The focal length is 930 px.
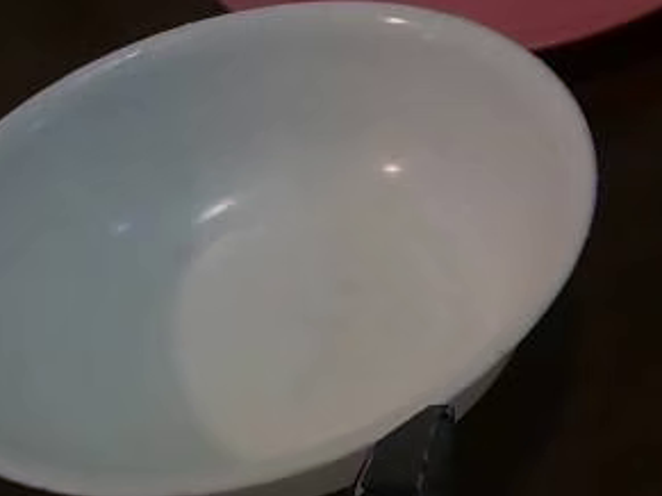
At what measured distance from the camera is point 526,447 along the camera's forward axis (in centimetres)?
21.2

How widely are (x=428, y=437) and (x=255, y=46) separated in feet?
0.614

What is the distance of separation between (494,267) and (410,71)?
6.0 cm

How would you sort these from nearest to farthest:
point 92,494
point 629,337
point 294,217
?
point 92,494, point 629,337, point 294,217

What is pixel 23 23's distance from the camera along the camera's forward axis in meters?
0.396

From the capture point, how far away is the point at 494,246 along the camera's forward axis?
0.231 metres

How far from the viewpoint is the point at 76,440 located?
7.93 inches

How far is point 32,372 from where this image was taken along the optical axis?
21.8cm

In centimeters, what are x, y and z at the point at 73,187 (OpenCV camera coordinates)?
(-6.3, -1.5, 25.1)

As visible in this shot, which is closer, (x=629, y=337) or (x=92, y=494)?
(x=92, y=494)

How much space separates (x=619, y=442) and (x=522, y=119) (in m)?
0.083

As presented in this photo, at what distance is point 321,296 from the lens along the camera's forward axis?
25.0 centimetres

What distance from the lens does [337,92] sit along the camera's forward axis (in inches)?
10.35

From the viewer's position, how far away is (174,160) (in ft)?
0.867

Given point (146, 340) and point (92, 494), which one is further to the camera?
point (146, 340)

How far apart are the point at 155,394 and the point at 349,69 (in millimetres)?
100

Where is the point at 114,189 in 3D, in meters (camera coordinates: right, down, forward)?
(-0.055, -0.015, 0.257)

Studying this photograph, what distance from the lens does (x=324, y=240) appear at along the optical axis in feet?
0.854

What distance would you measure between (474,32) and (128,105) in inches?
3.62

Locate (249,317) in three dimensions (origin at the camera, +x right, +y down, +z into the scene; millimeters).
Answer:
(-21, 18, 250)

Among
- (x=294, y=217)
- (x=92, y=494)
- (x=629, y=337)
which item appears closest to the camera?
(x=92, y=494)

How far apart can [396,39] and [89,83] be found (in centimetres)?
7.9
